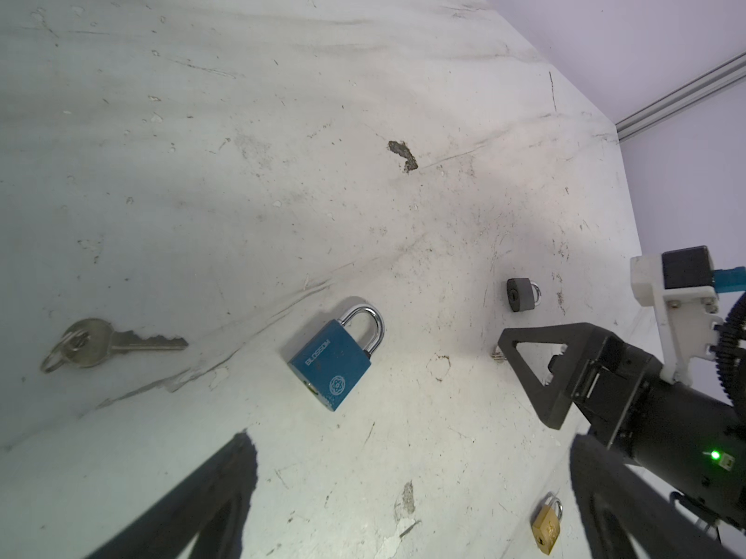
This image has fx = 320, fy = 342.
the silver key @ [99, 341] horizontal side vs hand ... Left.
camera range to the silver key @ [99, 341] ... 14 cm.
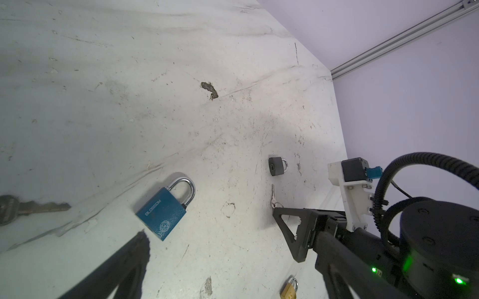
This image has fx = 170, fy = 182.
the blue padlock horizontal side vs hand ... Left.
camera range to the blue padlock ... 17 cm.
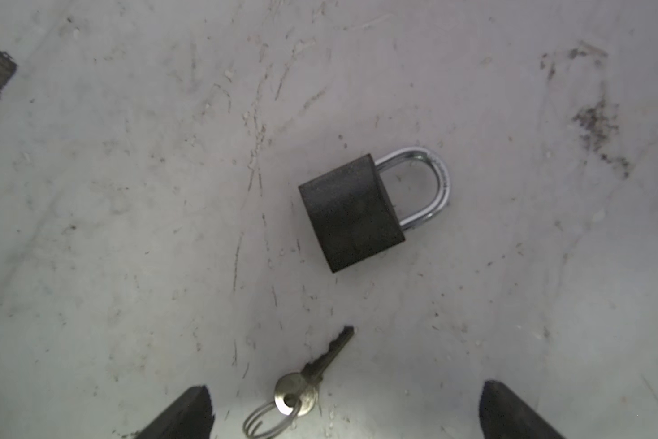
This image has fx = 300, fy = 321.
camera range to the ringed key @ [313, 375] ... 12 cm.
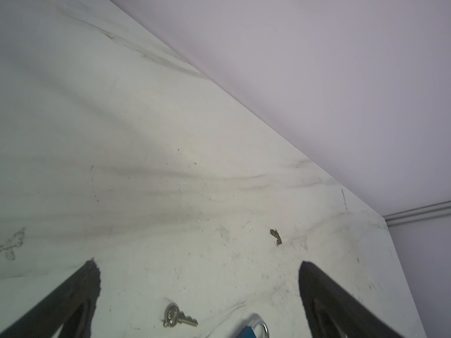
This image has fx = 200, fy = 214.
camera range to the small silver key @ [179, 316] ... 23 cm.
